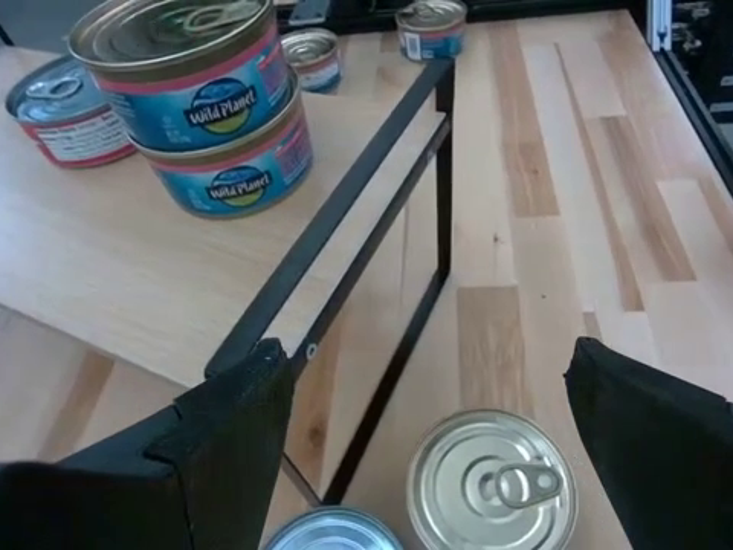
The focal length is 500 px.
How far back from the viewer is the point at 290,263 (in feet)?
0.587

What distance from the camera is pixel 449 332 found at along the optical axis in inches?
14.31

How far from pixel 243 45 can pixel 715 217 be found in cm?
39.0

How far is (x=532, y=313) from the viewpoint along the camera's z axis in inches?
14.24

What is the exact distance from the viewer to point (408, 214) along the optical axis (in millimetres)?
447

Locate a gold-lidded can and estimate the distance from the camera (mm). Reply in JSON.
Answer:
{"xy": [490, 488], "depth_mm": 252}

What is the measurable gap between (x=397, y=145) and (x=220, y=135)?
0.315 feet

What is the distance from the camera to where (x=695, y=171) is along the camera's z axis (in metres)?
0.428

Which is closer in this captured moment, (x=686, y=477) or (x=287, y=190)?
(x=686, y=477)

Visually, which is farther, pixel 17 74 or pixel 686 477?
pixel 17 74

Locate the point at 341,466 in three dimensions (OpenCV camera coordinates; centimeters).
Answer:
(-1.6, 12.2, 31.4)

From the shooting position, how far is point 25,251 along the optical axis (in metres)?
0.258

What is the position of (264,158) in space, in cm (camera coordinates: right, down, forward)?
(-4.7, -5.4, 23.1)

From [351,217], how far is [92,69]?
0.121m

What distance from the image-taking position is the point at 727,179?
413 millimetres

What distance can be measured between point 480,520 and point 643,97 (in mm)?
468

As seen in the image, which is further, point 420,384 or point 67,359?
point 67,359

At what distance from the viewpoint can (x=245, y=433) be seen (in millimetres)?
79
